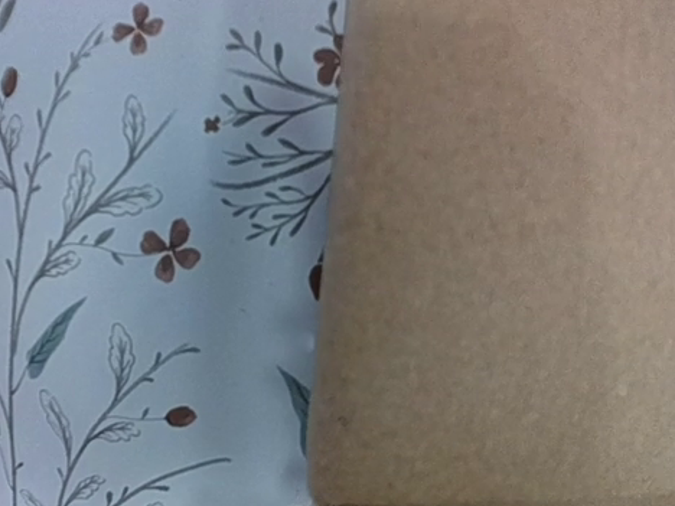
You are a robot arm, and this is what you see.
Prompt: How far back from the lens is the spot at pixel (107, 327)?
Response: 11.2 centimeters

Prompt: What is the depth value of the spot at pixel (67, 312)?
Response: 11.1 centimeters

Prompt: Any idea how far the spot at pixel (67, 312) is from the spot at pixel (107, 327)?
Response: 1.2 centimeters

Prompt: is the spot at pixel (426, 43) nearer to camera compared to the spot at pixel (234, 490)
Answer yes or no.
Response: yes

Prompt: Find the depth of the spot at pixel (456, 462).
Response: 10.0 centimeters

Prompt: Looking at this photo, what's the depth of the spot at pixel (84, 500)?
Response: 11.7 centimeters

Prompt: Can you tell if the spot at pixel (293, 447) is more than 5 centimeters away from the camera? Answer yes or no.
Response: yes

